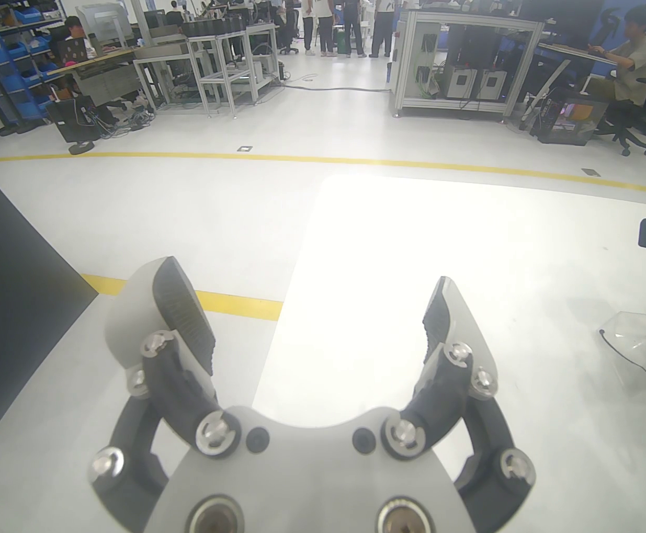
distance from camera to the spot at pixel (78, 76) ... 245 cm
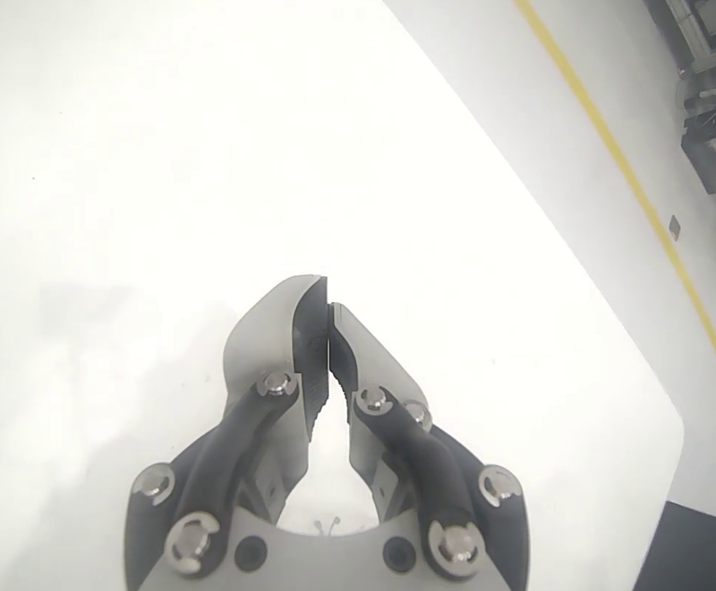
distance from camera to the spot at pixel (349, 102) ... 30 cm
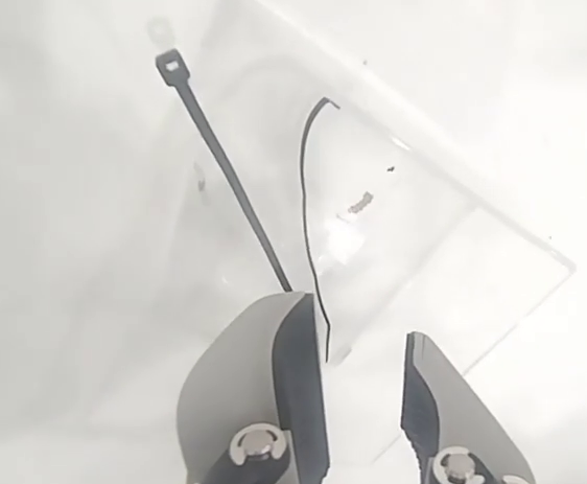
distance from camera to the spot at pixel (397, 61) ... 13 cm
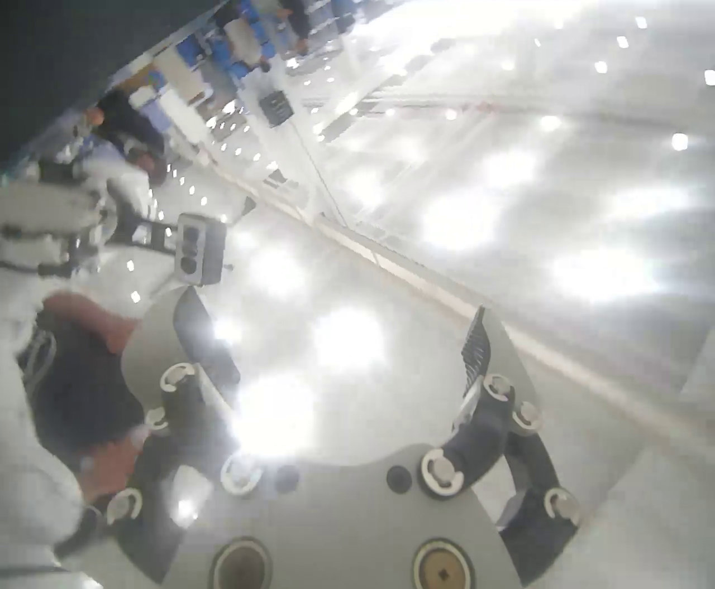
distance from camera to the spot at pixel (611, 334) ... 323 cm
